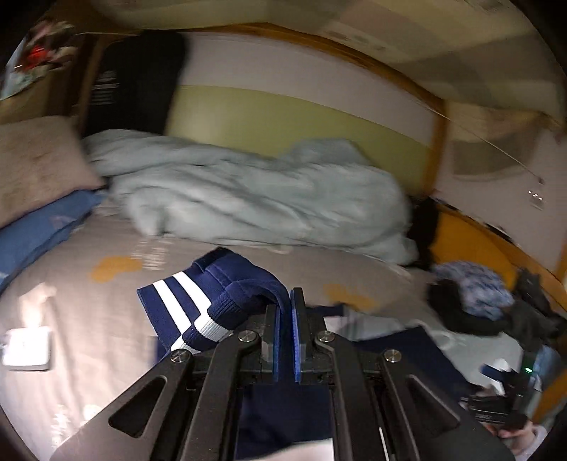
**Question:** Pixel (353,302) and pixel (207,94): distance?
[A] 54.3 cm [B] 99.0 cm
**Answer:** [B]

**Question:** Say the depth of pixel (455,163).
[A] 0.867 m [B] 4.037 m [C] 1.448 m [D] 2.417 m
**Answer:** [A]

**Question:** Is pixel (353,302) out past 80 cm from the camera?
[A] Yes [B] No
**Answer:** [B]

